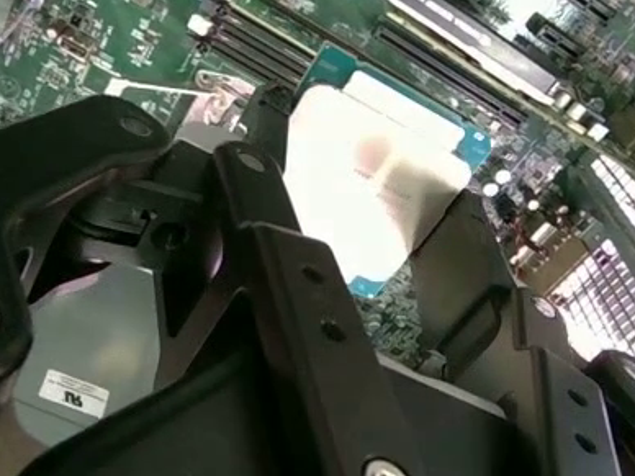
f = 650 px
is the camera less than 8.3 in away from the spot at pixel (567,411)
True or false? true
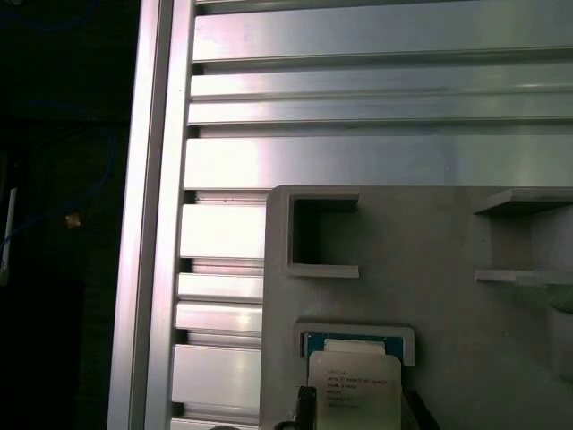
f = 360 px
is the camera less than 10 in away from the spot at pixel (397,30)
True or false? true
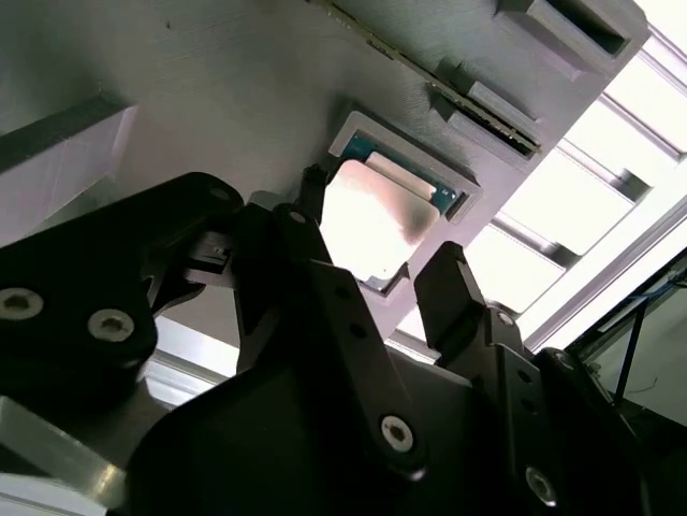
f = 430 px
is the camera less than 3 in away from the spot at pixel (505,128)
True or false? false
